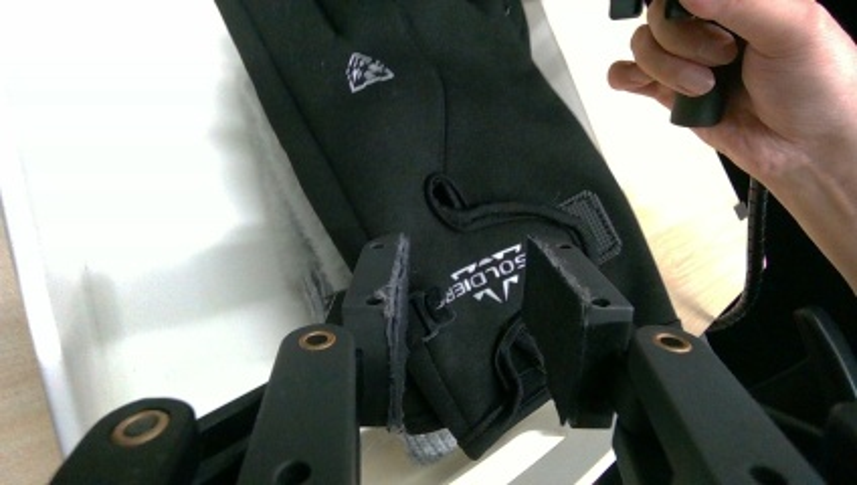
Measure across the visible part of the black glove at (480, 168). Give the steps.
True span ≈ 9.6 cm
Edge pixels: (331, 235), (579, 125)
Apparent span = √((579 − 331)² + (235 − 125)²) = 271 px
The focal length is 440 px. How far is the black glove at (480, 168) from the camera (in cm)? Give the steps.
Depth = focal length × true span ÷ apparent span = 440 × 9.6 ÷ 271 = 15.6 cm
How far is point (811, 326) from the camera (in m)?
0.516
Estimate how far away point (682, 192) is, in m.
0.507
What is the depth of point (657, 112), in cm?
54.3
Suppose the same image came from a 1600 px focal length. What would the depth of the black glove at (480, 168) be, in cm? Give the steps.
Depth = focal length × true span ÷ apparent span = 1600 × 9.6 ÷ 271 = 56.7 cm
